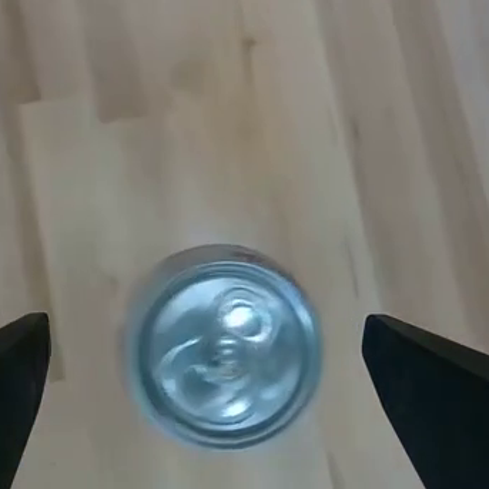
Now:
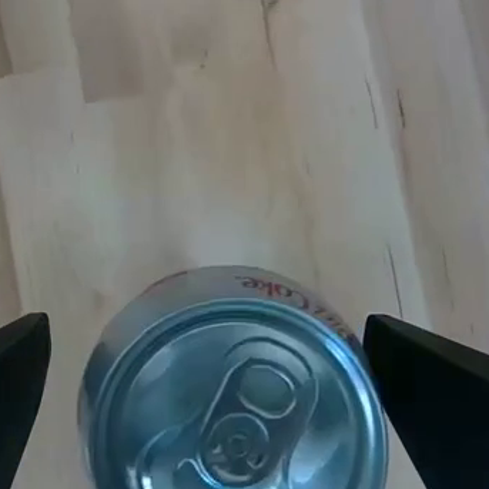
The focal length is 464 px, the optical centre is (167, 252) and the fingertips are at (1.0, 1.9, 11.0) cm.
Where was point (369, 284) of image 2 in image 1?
[331, 267]
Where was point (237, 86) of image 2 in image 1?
[223, 110]
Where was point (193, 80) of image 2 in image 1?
[188, 105]
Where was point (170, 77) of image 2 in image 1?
[169, 102]
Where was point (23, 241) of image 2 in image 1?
[51, 237]
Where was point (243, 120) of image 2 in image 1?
[228, 137]
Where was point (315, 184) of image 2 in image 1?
[286, 187]
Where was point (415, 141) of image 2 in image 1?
[367, 155]
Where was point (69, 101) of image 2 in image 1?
[88, 122]
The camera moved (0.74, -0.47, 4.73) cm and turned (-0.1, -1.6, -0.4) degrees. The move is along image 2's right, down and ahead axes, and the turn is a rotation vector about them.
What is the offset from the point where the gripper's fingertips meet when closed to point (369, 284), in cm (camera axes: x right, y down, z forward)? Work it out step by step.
Match in image 1: (331, 267)
Lens distortion: small, but the point shifts too little to triangulate reliably
Estimated depth ≈ 19.9 cm
Right of the camera = (x - centre x) × depth / focal length = (369 - 167) × 19.9 / 464 = 8.7 cm
Down from the camera = (y - centre y) × depth / focal length = (284 - 252) × 19.9 / 464 = 1.4 cm
Offset = (right, down, depth) - fingertips = (8.7, 1.4, 19.9) - (1.0, 1.9, 11.0) = (7.7, -0.5, 8.9) cm
Between the fingers? no
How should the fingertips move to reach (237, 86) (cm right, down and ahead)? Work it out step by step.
Match in image 1: (223, 110)
Lens distortion: small
With the camera's turn undone = (223, 110) rotated by (0.1, 1.6, 0.4) degrees = (237, 109)
Parallax in y = 109 - 86 = 23 px
Pixels from centre = 109 - 252 = -143 px
Depth = (focal length × move down - pixels from centre × move ahead) / parallax = (464 × (-0.47) - (-143) × 4.73) / 23 = (-218.08 - (-676.39)) / 23 = 458.31 / 23 = 19.9 cm
Right of the camera = (x - centre x) × depth / focal length = (237 - 167) × 19.9 / 464 = 3.0 cm
Down from the camera = (y - centre y) × depth / focal length = (86 - 252) × 19.9 / 464 = -7.1 cm
Offset = (right, down, depth) - fingertips = (3.0, -7.1, 19.9) - (1.0, 1.9, 11.0) = (2.0, -9.0, 8.9) cm
Between the fingers? no
